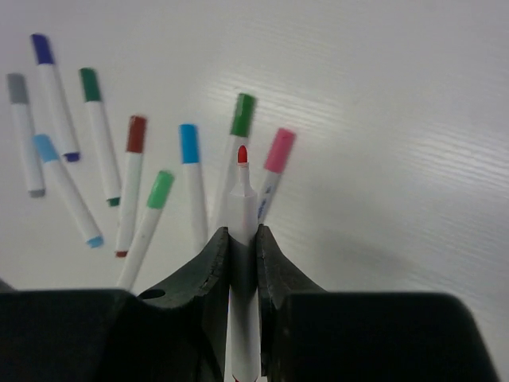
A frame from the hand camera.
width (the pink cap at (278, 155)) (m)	0.014
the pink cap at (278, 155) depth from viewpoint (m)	0.222
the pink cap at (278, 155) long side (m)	0.031
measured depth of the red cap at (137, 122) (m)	0.260
